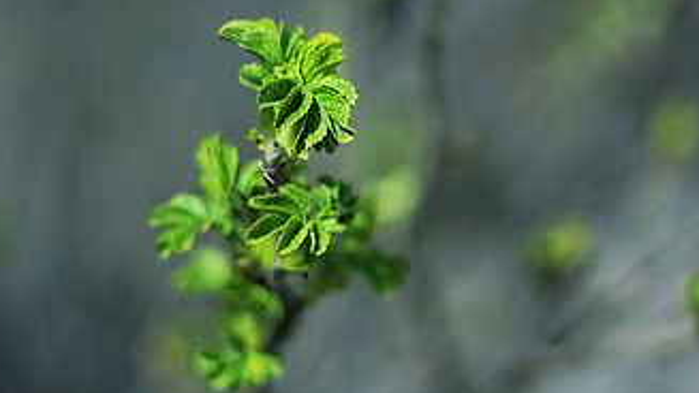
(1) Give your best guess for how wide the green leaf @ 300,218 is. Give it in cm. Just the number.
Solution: 1.4
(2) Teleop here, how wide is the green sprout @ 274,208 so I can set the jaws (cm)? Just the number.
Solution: 5.1
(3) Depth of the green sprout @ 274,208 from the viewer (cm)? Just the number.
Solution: 35.6
